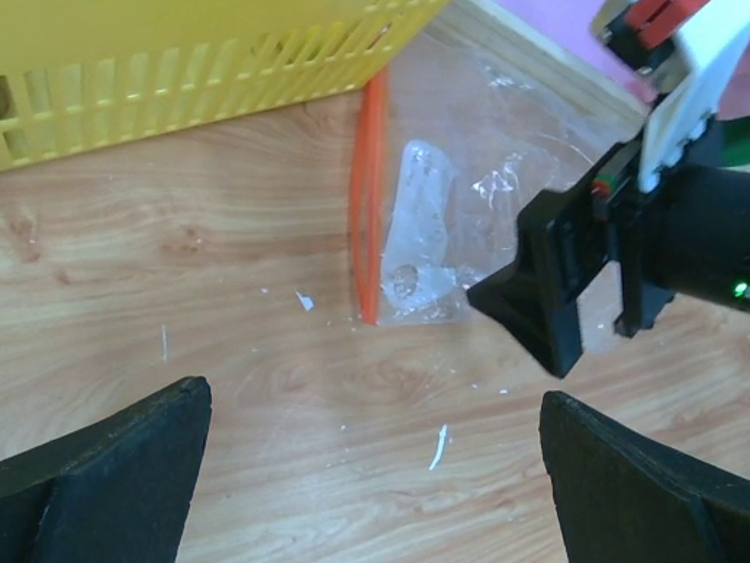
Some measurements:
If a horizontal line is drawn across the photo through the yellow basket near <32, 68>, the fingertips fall below it.
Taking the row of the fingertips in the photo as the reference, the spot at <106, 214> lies above it.
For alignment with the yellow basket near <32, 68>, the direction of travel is left.
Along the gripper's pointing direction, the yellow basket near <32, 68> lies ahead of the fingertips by 144 millimetres.
